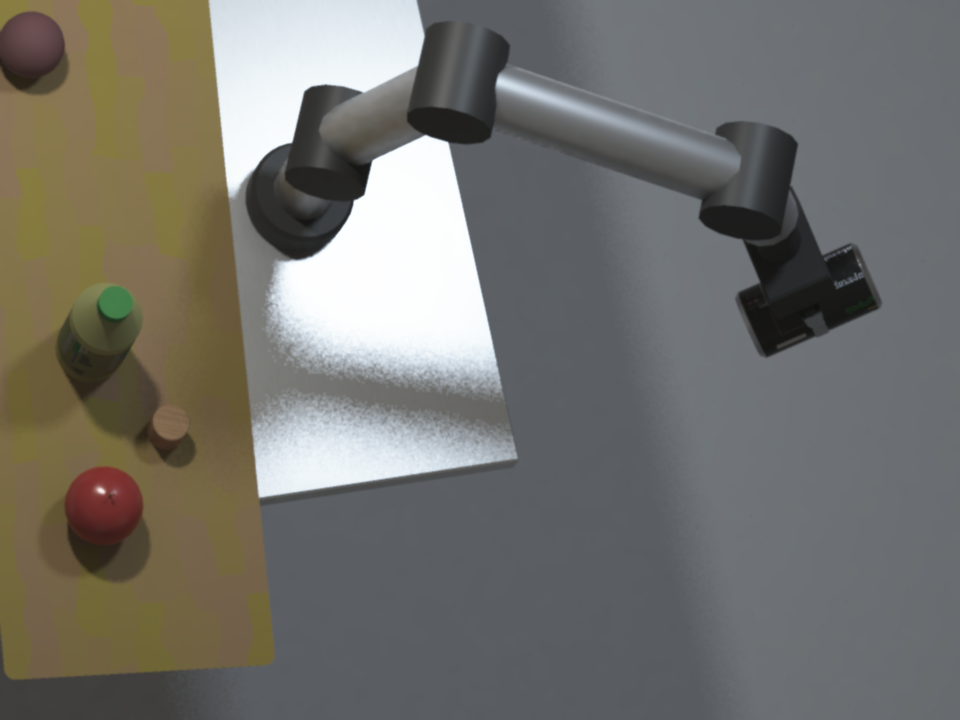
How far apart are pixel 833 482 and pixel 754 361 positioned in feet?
0.543

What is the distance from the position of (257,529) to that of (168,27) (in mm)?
485

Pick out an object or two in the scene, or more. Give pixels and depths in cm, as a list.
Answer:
- bottle (98,332): 382.5 cm
- ball (31,44): 394.6 cm

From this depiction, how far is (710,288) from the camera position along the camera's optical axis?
500.5 centimetres

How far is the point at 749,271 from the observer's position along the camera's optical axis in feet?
16.479

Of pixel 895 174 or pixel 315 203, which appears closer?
pixel 315 203

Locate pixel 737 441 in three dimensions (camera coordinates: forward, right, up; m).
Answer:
(4.958, 0.293, -0.093)

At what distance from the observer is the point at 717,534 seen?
492.0 centimetres

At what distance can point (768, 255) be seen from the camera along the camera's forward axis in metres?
3.877

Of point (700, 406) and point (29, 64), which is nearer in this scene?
point (29, 64)

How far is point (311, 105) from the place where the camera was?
3858 millimetres

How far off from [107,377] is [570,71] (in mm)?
1244

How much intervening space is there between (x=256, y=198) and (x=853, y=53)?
1.338 m

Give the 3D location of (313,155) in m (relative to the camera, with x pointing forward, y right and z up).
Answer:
(3.834, -0.147, 0.180)

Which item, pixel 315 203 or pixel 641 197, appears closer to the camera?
pixel 315 203

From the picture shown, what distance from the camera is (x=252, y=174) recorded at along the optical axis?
4001 mm

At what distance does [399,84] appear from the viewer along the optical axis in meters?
3.728

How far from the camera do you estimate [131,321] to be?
3832mm
